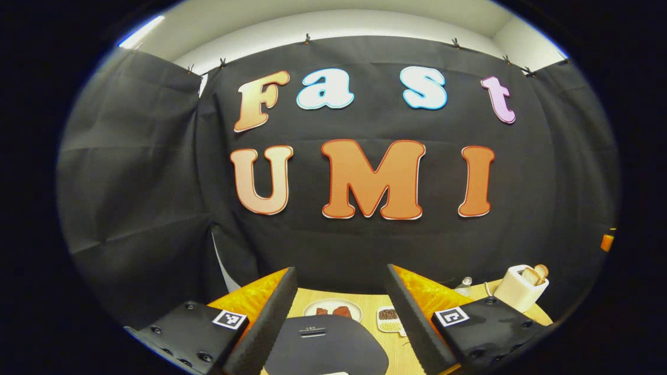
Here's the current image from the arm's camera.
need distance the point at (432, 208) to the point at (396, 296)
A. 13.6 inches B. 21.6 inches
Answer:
B
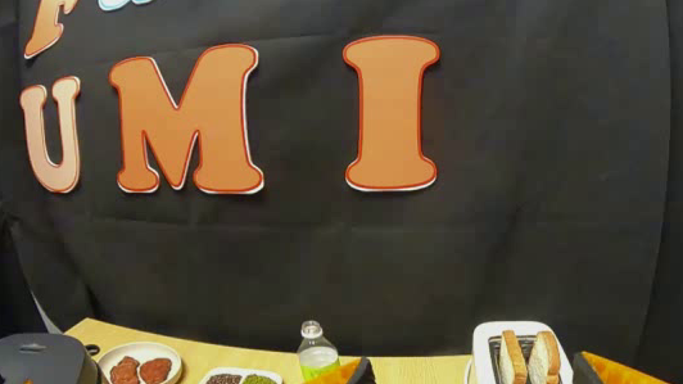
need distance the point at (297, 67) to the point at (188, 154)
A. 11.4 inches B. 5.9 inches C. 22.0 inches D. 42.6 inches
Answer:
A
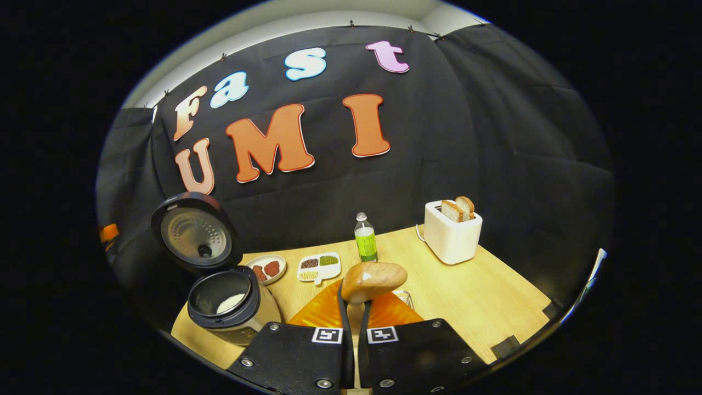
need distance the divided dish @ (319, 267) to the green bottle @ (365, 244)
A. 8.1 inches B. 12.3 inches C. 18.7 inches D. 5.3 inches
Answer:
A
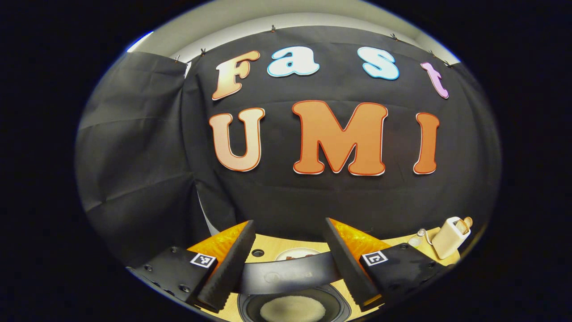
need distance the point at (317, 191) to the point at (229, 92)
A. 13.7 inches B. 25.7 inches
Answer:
B
